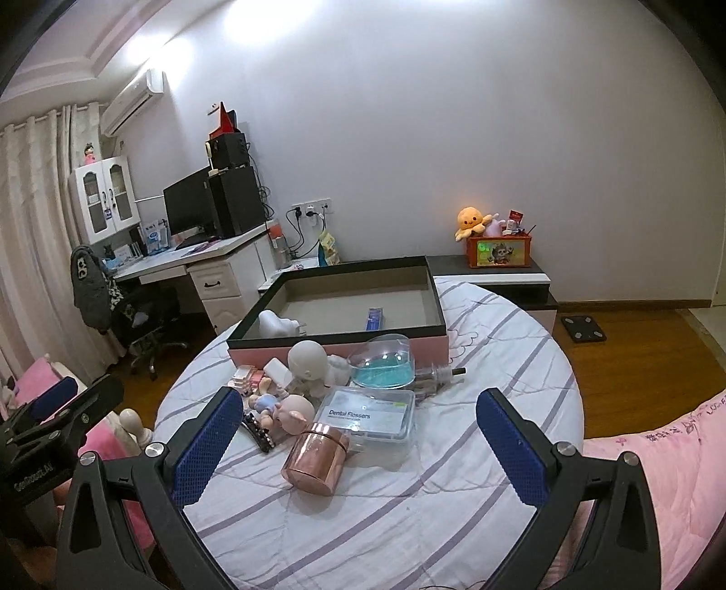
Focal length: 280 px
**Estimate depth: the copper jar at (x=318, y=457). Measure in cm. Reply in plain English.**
The copper jar at (x=318, y=457) has a depth from the camera of 19.8 cm.

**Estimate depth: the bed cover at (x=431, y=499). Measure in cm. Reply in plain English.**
The bed cover at (x=431, y=499) has a depth from the camera of 17.9 cm.

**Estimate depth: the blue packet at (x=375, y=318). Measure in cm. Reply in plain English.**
The blue packet at (x=375, y=318) has a depth from the camera of 39.8 cm.

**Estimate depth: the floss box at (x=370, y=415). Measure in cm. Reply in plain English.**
The floss box at (x=370, y=415) has a depth from the camera of 23.7 cm.

